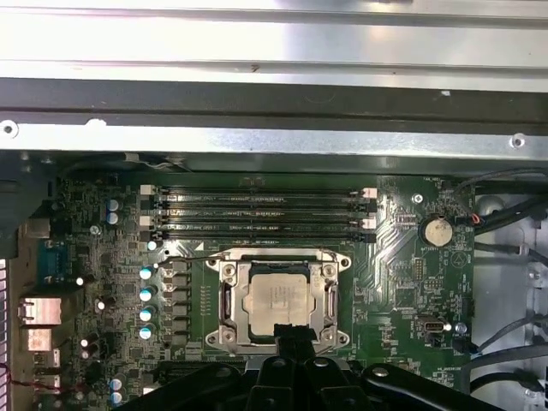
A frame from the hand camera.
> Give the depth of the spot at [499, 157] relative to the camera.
Roughly 3.8 inches.
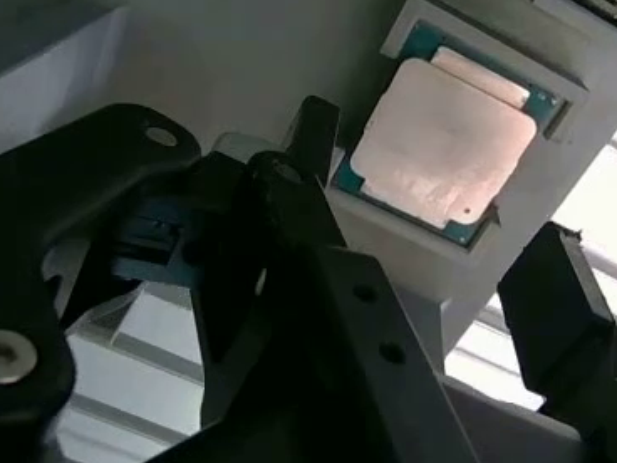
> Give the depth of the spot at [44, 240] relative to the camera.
Roughly 3.1 inches.
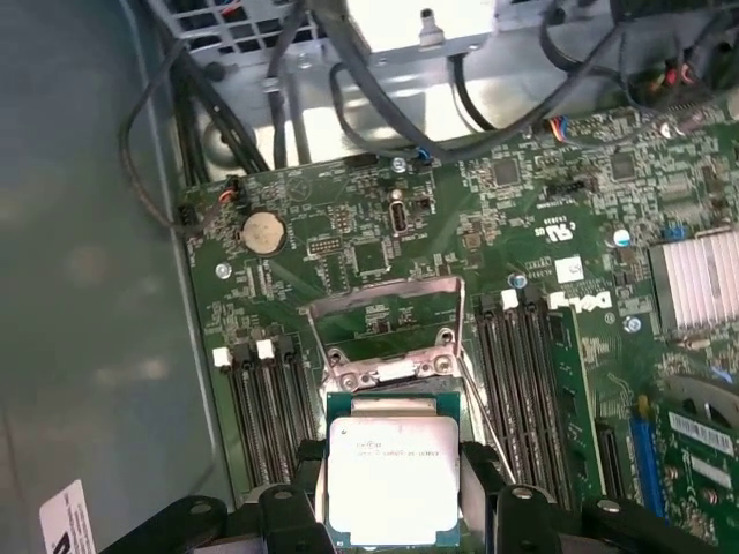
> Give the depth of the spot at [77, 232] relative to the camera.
Roughly 5.8 inches.
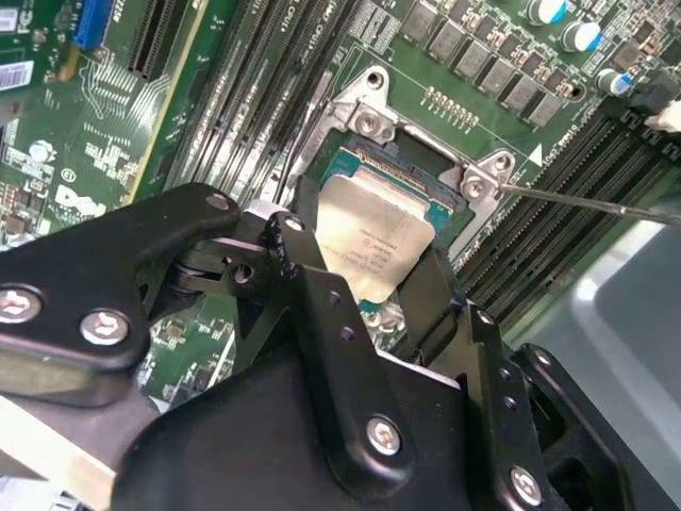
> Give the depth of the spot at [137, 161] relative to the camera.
Roughly 6.3 inches.
